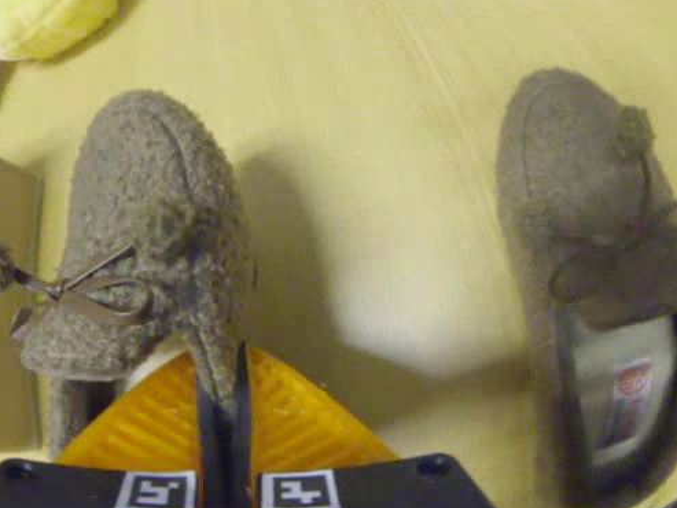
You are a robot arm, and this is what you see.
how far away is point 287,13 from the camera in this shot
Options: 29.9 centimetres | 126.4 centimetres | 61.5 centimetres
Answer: 29.9 centimetres
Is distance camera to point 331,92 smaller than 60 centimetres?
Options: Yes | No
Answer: Yes
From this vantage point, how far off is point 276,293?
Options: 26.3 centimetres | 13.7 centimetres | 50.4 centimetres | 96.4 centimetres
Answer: 26.3 centimetres
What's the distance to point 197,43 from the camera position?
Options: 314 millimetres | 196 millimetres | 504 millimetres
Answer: 314 millimetres
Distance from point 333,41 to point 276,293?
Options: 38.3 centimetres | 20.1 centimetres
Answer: 20.1 centimetres
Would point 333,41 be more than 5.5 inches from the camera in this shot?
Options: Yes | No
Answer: Yes
